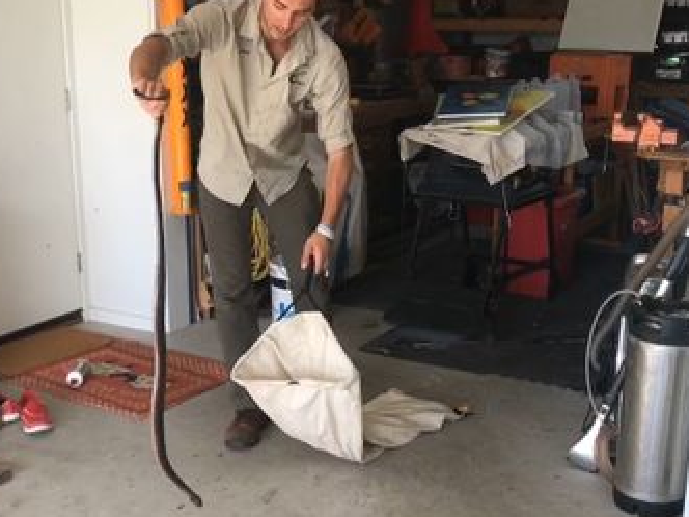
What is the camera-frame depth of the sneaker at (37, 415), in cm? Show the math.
Edges: (32, 390), (32, 434)
Actual span parallel to the image plane ≈ 14.4 cm
Span in the image = 434 - 390 = 44 px
Focal length ≈ 950 px
Depth = focal length · actual span / span in the image = 950 · 14.4 / 44 = 310.9 cm
